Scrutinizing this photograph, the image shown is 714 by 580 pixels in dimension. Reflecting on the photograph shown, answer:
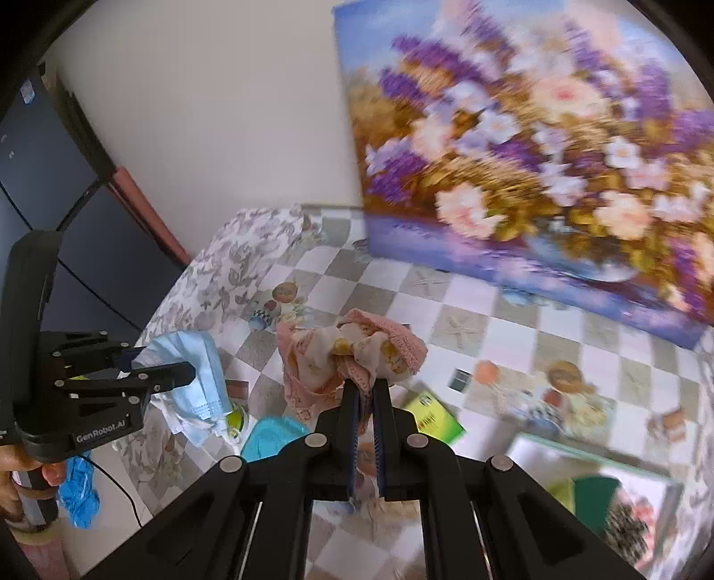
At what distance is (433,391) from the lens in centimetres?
30.1

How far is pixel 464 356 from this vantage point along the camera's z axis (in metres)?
0.31

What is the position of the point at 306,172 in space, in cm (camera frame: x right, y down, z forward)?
(-11.4, -29.1, 50.4)

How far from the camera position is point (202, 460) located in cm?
32.0

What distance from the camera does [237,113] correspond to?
42.5 centimetres

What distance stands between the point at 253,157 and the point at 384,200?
15.31 inches

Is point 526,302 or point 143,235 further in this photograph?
point 143,235

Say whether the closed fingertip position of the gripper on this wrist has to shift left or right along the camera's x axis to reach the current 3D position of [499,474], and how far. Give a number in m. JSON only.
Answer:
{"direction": "right", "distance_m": 0.035}

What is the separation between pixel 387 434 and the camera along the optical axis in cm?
8.0

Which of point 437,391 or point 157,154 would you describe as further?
point 157,154

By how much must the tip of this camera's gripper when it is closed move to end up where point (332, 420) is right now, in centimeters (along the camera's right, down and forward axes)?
(-1.1, 0.1, -3.8)

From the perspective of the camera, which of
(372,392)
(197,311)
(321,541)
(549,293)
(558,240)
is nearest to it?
(372,392)

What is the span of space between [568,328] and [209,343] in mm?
405

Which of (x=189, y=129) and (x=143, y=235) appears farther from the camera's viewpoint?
(x=143, y=235)

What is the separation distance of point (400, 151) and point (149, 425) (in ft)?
2.05

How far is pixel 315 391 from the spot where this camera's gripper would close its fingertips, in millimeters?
25

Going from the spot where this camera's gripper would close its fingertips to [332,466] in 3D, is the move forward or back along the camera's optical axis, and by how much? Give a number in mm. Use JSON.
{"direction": "back", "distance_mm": 59}

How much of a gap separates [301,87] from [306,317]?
1.288ft

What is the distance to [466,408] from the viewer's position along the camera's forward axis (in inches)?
10.98

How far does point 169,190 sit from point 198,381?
3.619ft

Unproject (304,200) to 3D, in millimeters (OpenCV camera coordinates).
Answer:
(-129, -258, 575)

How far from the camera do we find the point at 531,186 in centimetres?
24.1

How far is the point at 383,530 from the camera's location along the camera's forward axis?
22.8 cm

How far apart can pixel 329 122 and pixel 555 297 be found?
0.45 meters

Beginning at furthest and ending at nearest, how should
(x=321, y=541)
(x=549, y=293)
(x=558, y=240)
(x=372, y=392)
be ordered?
1. (x=549, y=293)
2. (x=558, y=240)
3. (x=321, y=541)
4. (x=372, y=392)

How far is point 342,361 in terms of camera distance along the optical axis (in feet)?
0.38

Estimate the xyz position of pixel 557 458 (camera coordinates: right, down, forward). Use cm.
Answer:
(21.1, 15.6, 21.0)
